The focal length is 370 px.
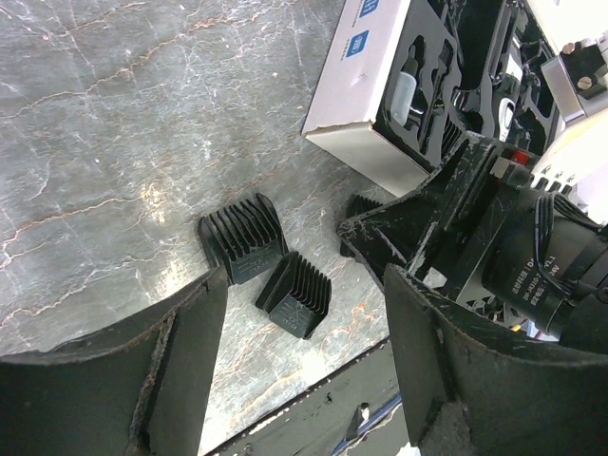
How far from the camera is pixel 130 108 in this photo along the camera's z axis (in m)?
0.183

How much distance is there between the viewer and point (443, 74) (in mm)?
260

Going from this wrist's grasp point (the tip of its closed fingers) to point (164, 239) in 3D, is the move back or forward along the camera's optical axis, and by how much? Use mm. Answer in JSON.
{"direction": "forward", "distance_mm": 49}

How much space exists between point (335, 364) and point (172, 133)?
20.3 centimetres

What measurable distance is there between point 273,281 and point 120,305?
9.0 cm

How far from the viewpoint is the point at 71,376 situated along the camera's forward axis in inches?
2.06

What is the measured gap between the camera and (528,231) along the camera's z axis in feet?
0.595

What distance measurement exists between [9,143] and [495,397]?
0.193 metres

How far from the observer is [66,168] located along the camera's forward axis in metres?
0.168

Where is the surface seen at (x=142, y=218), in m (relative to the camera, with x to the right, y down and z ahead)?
(-0.085, -0.006, 0.191)

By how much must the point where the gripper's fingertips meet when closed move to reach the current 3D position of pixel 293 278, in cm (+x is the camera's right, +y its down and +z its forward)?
(-0.9, 1.3, 9.0)

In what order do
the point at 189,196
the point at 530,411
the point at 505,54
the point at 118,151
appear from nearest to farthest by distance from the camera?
1. the point at 530,411
2. the point at 118,151
3. the point at 189,196
4. the point at 505,54

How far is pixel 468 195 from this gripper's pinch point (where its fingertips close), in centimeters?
9.2

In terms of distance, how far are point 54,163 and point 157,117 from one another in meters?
0.052

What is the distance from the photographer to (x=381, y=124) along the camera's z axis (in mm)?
213

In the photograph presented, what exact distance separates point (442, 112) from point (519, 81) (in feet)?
0.440

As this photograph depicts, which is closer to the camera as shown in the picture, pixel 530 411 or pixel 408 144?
pixel 530 411

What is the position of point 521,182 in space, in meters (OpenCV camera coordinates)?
(0.100, -0.022, 0.175)

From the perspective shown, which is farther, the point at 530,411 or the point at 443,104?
the point at 443,104

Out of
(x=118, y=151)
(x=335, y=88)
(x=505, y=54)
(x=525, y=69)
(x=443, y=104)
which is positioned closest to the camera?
(x=118, y=151)

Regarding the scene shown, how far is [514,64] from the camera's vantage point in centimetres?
33.3

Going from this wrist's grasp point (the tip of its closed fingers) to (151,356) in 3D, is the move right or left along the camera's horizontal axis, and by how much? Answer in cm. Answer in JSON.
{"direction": "left", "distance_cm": 3.2}

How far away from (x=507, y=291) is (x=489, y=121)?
0.177 metres

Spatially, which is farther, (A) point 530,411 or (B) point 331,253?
(B) point 331,253

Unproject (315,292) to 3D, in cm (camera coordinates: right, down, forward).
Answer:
(0.4, 4.3, 25.3)

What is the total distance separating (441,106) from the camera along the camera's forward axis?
259mm

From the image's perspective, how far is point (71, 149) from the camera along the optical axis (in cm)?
16.9
